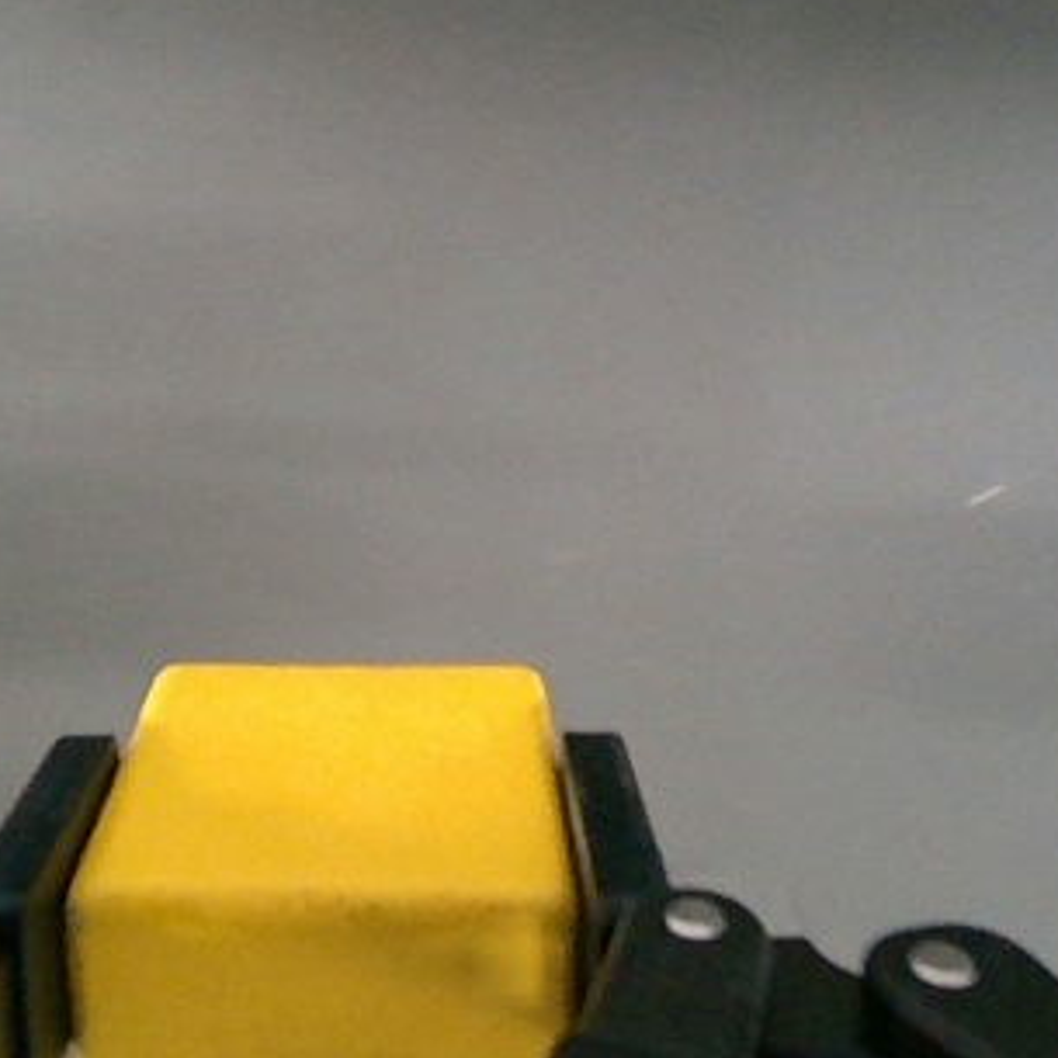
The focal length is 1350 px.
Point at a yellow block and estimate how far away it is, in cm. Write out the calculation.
Pixel: (324, 889)
Opposite edges: (71, 920), (574, 920)
Size in pixels = 574 - 71 = 503 px
True size ≈ 4.6 cm
Depth = focal length · true size / size in pixels = 1350 · 4.6 / 503 = 12.3 cm
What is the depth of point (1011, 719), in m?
0.385
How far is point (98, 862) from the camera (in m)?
0.127
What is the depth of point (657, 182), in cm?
36.1
